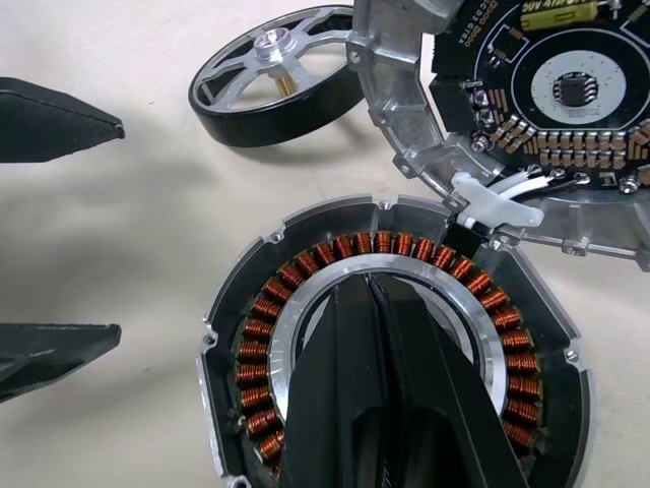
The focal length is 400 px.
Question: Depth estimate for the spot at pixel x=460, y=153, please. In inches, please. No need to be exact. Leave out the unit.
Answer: 4

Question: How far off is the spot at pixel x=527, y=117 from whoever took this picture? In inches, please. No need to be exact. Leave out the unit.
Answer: 3

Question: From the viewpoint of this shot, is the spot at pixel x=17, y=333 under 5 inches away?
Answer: Yes.

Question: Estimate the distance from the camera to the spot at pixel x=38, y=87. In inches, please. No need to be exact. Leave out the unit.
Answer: 5

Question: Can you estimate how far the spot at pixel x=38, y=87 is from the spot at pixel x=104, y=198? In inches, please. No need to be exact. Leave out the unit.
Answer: 2

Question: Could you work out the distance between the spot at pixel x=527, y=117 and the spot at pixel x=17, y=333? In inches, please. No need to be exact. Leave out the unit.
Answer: 5

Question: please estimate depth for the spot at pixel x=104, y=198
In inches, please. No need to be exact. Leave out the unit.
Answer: 6

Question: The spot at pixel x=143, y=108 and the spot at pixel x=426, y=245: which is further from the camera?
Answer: spot at pixel x=143, y=108

